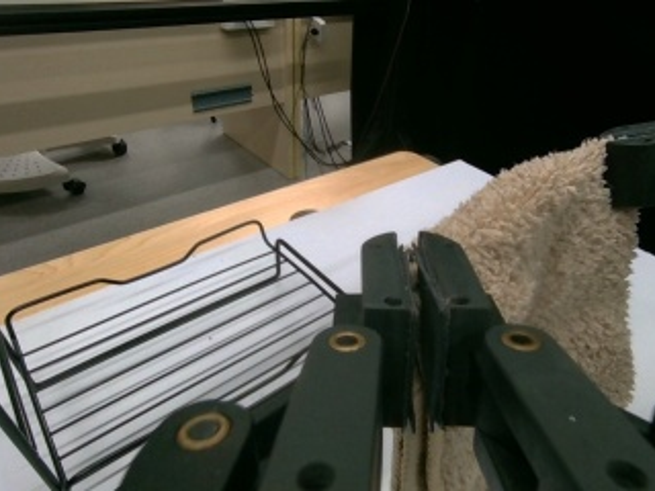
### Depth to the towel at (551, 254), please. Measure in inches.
Approximately 5.9 in.

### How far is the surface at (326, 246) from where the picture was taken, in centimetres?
45.8 cm.

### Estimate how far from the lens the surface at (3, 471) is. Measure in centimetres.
Its depth is about 27.3 cm.

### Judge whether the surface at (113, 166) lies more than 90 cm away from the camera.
yes

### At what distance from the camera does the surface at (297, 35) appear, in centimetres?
Roughly 151.2 cm from the viewpoint.

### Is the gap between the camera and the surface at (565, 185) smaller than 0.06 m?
no

